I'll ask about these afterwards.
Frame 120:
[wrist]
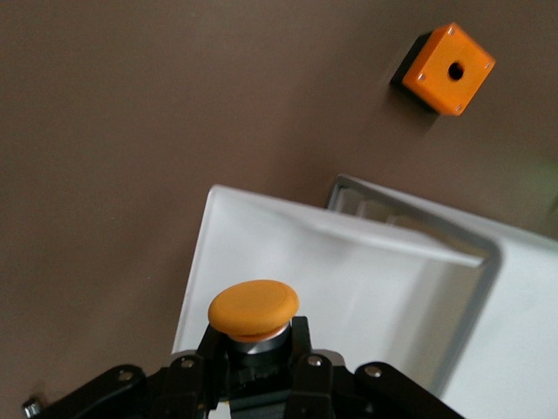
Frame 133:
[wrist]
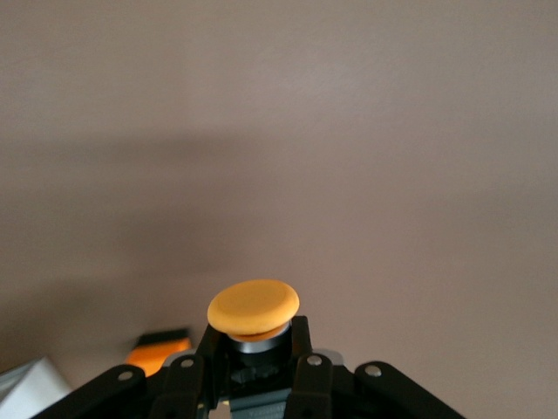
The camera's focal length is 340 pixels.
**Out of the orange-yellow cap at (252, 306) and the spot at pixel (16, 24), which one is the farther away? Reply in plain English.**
My answer is the spot at pixel (16, 24).

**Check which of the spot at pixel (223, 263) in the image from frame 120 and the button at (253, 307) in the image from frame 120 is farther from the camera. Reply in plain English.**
The farther one is the spot at pixel (223, 263) in the image from frame 120.

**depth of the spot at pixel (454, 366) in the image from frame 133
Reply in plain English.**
The camera is 50.7cm from the spot at pixel (454, 366) in the image from frame 133.

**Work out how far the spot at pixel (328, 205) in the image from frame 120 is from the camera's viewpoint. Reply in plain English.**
It's about 47.1cm away.

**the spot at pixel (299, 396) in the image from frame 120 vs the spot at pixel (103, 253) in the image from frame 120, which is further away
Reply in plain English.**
It would be the spot at pixel (103, 253) in the image from frame 120.

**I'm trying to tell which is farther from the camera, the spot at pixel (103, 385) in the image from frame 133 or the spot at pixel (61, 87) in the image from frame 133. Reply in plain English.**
That would be the spot at pixel (61, 87) in the image from frame 133.

